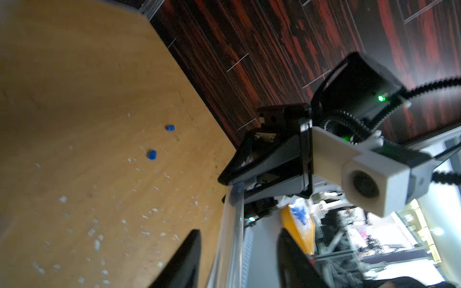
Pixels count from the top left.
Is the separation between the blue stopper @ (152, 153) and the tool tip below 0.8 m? Yes
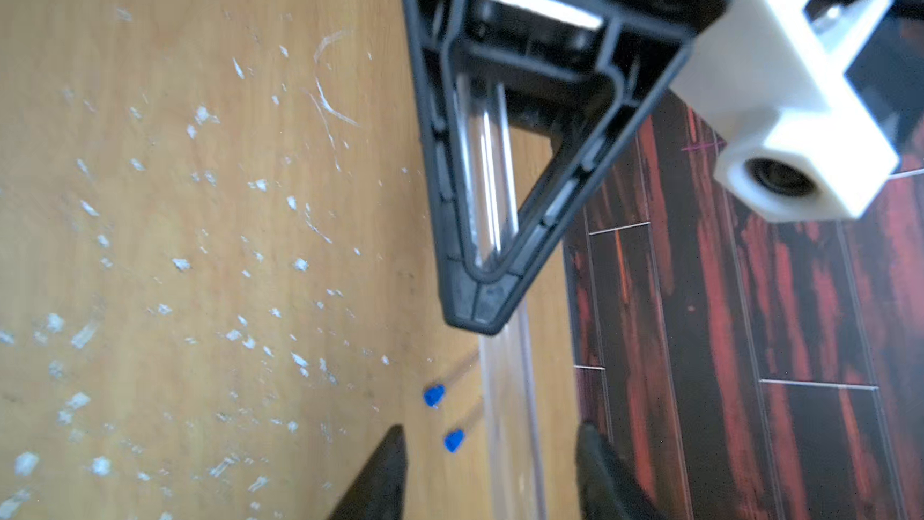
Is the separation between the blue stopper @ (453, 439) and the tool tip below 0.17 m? No
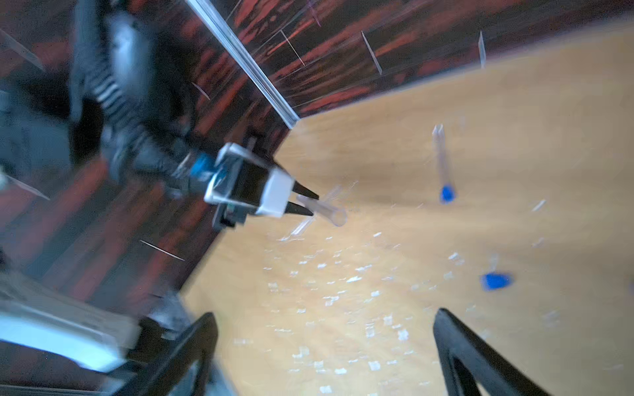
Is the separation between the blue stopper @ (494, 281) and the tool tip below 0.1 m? No
